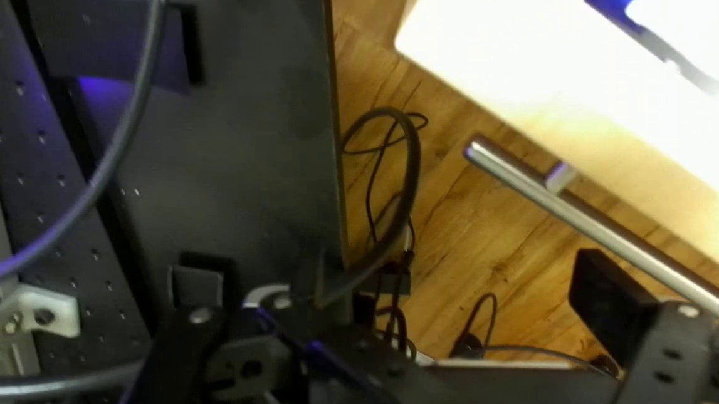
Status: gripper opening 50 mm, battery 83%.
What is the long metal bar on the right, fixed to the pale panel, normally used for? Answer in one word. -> Pulling
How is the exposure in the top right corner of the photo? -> Overexposed and washed out.
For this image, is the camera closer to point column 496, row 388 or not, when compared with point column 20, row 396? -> yep
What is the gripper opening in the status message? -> The gripper opening is 50 mm.
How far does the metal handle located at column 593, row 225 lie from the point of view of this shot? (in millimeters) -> 182
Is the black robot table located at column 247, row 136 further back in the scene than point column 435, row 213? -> nope
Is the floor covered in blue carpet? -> No, it looks like wood.
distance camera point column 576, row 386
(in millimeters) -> 90
